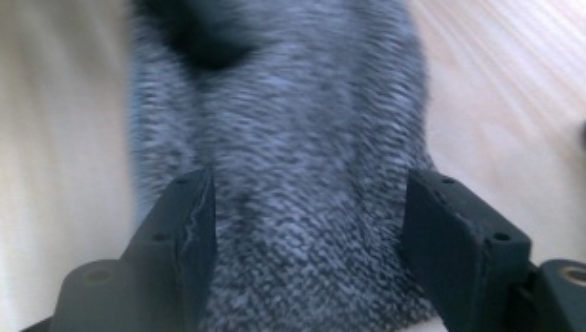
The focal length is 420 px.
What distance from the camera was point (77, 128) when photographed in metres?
0.148

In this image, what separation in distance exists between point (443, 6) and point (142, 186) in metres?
0.152

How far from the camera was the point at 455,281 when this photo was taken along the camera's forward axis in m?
0.075

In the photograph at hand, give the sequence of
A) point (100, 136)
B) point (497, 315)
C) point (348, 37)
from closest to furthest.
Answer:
point (497, 315) → point (348, 37) → point (100, 136)

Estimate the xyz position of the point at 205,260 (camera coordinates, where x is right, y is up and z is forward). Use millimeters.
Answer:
(-17, -19, 80)

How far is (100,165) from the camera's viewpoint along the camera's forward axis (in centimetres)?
14.1

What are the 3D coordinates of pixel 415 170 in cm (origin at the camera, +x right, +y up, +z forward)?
(2.6, -0.1, 9.2)

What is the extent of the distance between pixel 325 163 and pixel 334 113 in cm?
1.4

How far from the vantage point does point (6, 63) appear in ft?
0.534

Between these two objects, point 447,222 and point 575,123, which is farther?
point 575,123

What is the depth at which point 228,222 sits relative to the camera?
0.091 meters

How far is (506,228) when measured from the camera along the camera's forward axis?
0.071 meters

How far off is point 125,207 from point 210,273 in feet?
0.205

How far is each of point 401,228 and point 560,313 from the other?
4.1cm

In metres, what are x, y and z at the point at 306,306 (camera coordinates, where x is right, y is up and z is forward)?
(0.003, -0.029, 0.085)

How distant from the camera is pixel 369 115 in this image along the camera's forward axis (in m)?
0.104

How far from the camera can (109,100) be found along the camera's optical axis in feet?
0.508

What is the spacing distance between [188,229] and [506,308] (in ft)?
0.181

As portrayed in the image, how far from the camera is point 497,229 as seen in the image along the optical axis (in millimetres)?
70

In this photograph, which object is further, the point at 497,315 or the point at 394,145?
the point at 394,145

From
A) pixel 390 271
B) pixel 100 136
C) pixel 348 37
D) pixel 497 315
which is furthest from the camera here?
pixel 100 136

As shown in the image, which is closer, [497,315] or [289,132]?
[497,315]

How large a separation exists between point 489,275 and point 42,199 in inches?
5.23
